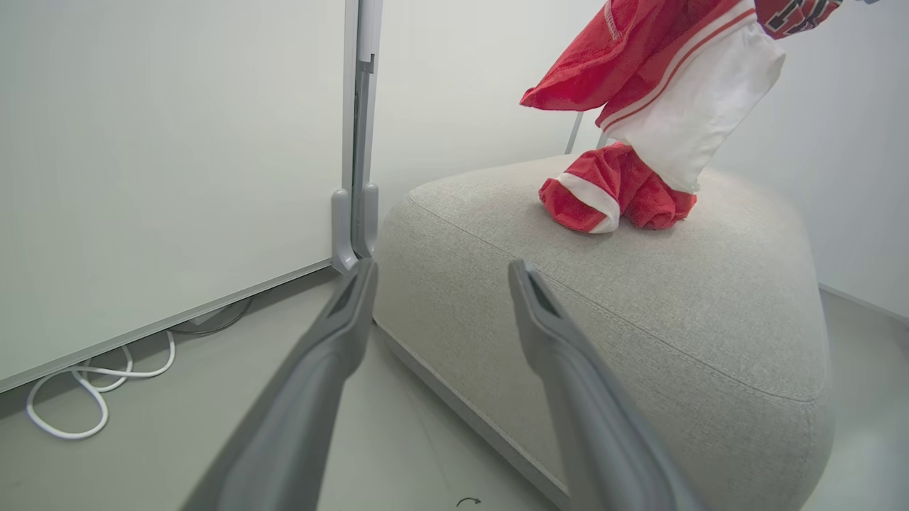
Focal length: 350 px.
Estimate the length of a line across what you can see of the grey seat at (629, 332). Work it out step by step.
Real span ≈ 53.5 cm
Edges: (383, 329), (825, 335)
Apparent span = sqrt((825 - 383)^2 + (335 - 329)^2) = 442 px
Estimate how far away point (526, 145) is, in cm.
121.0
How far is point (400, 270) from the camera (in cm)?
49.3
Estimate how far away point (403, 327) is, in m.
0.520
